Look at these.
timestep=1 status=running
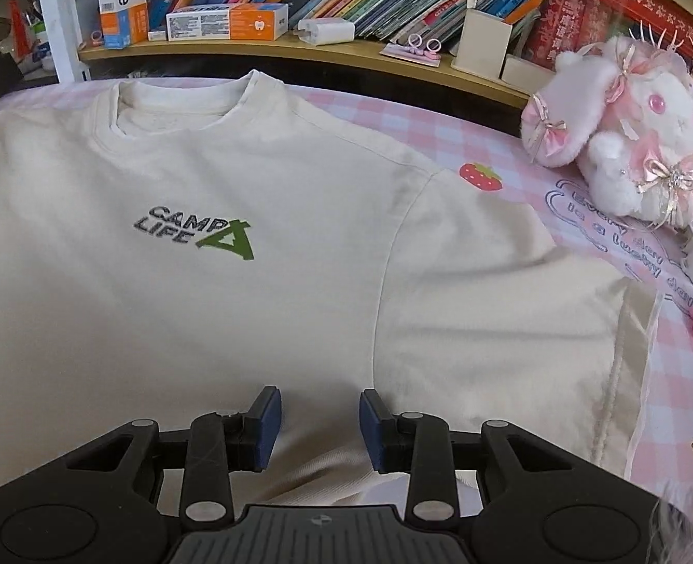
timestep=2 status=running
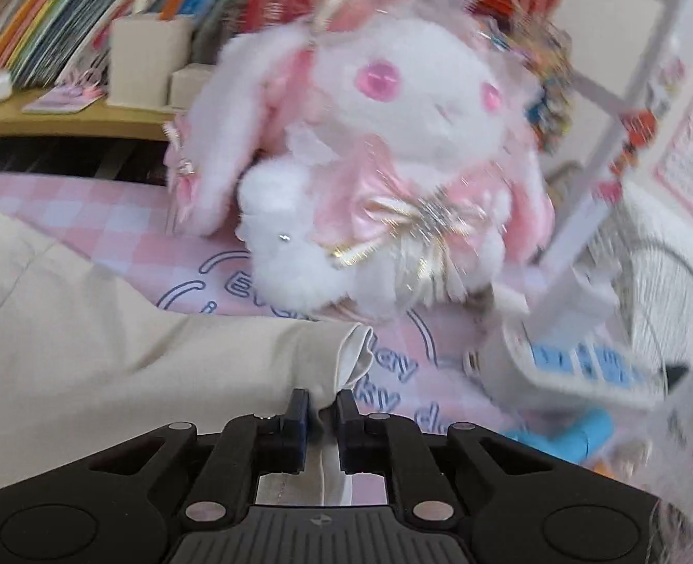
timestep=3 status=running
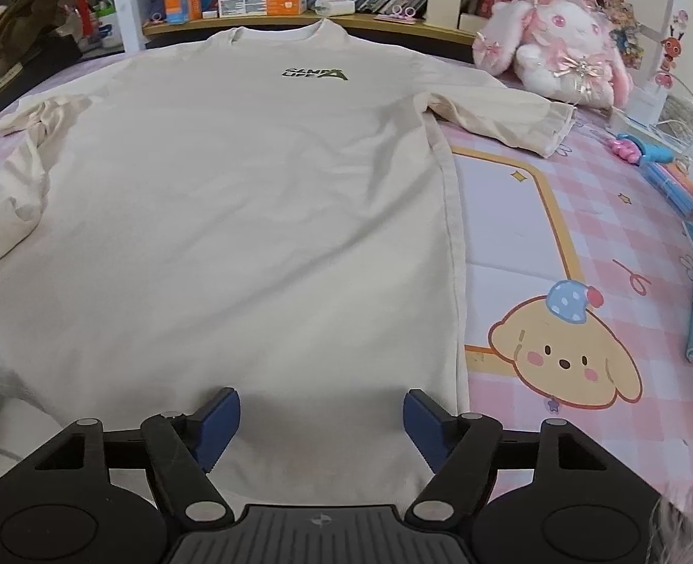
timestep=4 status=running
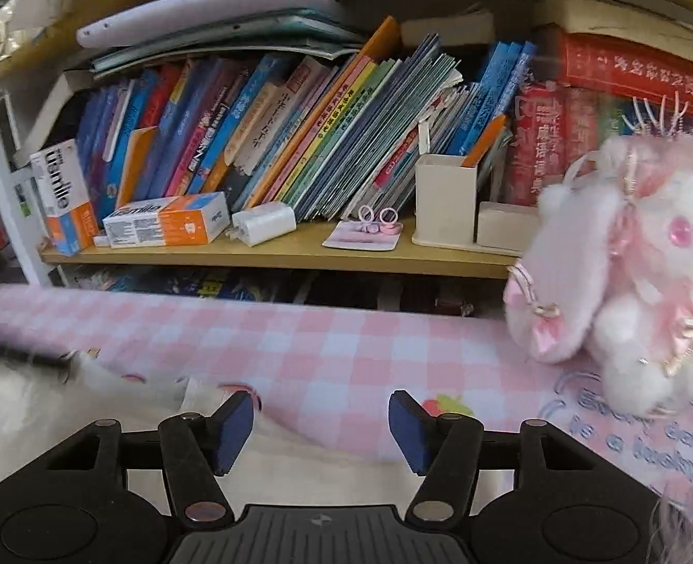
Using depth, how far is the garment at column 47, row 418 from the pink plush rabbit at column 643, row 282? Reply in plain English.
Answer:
Roughly 43.7cm.
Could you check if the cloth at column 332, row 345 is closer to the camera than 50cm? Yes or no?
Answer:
yes
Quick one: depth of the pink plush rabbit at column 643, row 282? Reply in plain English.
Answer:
Close to 18.3cm.
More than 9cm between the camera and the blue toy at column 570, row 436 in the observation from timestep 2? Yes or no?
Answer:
yes
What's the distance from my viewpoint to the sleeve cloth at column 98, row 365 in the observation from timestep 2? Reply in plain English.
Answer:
I'd say 13.2cm.
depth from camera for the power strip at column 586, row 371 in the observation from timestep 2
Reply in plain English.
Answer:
Its depth is about 19.9cm.
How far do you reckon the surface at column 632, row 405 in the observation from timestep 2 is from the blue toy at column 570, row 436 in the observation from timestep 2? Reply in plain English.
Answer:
Around 6.9cm, point to point.
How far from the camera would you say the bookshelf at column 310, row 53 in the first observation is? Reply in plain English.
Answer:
Estimated at 37.3cm.
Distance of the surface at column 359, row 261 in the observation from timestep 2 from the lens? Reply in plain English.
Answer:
18.2cm or so.
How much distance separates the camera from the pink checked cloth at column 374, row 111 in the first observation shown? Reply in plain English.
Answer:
It's about 35.3cm away.
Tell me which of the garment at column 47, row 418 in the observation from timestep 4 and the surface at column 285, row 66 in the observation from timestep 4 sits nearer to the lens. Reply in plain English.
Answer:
the garment at column 47, row 418 in the observation from timestep 4
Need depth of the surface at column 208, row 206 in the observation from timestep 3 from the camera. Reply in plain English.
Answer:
Somewhere near 23.6cm.
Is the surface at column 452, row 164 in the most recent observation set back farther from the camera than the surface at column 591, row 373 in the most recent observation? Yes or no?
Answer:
yes
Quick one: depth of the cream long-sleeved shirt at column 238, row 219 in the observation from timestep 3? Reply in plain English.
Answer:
Looks like 22.7cm.
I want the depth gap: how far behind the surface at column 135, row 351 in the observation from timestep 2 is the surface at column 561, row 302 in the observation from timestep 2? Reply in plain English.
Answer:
Around 4.0cm, I think.
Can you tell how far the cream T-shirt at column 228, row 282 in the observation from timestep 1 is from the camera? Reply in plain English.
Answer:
It's about 17.5cm away.
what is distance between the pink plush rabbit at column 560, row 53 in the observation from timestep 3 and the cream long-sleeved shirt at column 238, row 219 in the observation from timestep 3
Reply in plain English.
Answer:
Somewhere around 47.5cm.
